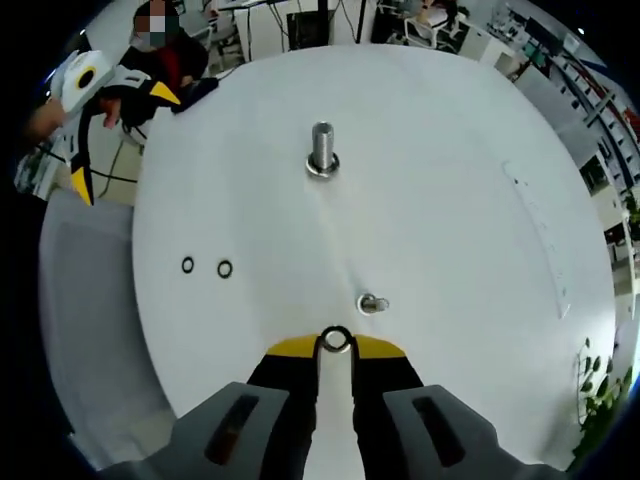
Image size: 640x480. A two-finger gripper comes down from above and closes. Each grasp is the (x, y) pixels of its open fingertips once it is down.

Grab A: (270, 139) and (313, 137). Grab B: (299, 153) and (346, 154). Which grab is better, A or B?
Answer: B

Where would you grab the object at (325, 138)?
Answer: [[302, 152], [343, 151]]

